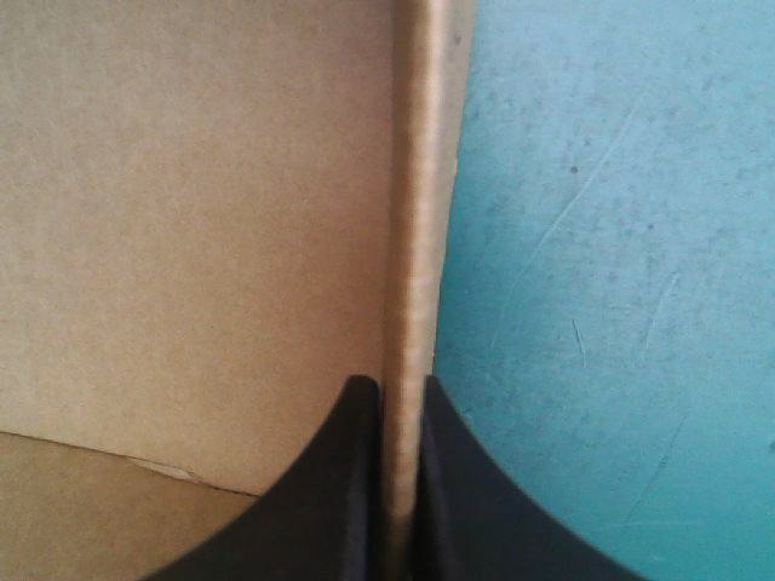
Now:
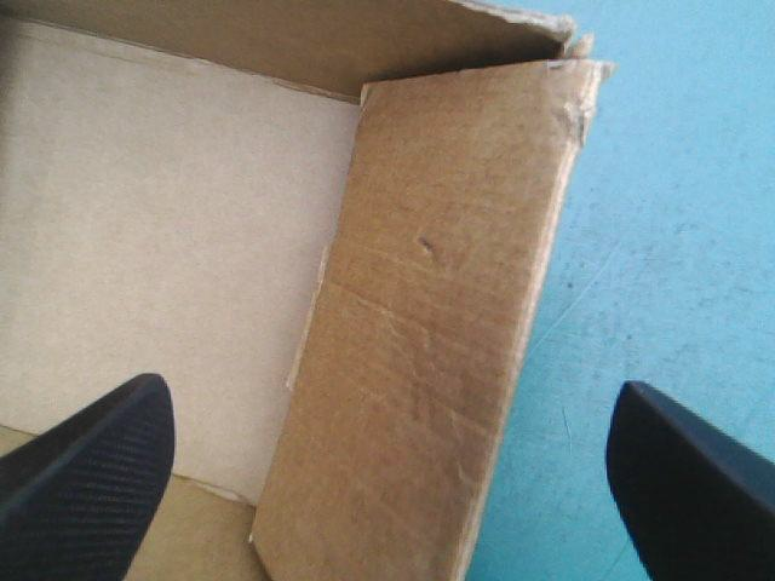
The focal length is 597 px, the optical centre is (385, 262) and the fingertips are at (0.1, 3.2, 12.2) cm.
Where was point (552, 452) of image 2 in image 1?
[563, 372]
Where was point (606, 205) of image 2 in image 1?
[613, 62]
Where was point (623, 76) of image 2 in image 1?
out of view
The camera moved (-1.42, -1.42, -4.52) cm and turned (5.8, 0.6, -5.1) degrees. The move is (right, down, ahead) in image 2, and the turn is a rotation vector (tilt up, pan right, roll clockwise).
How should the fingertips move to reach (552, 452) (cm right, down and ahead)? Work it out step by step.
Same point in image 1: (563, 372)
Lens distortion: small
Corrected for the turn = (563, 372) rotated by (-5.8, -0.6, 5.1) degrees = (547, 451)
Parallax in x = 547 - 552 = -5 px, too small to triangulate
Estimated depth: about 24.8 cm
Right of the camera = (x - centre x) * depth / focal length = (552 - 385) * 24.8 / 597 = 6.9 cm
Down from the camera = (y - centre y) * depth / focal length = (452 - 262) * 24.8 / 597 = 7.9 cm
From the fingertips = (right, down, depth) - fingertips = (6.9, 7.9, 24.8) - (0.1, 3.2, 12.2) = (6.8, 4.7, 12.6) cm
Would the fingertips close on that exact spot? no
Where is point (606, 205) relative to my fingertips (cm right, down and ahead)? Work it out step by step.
Same point in image 1: (613, 62)
Lens distortion: small
Corrected for the turn = (613, 62) rotated by (-5.8, -0.6, 5.1) degrees = (614, 148)
Parallax in y = 148 - 205 = -57 px
Pixels from centre = 148 - 262 = -114 px
Depth = (focal length * move down - pixels from centre * move ahead) / parallax = (597 * (-1.42) - (-114) * (-4.52)) / (-57) = (-847.74 - 515.28) / (-57) = -1363.02 / (-57) = 23.9 cm
Right of the camera = (x - centre x) * depth / focal length = (606 - 385) * 23.9 / 597 = 8.8 cm
Down from the camera = (y - centre y) * depth / focal length = (205 - 262) * 23.9 / 597 = -2.3 cm
From the fingertips = (right, down, depth) - fingertips = (8.8, -2.3, 23.9) - (0.1, 3.2, 12.2) = (8.7, -5.5, 11.7) cm
Would the fingertips close on that exact spot? no
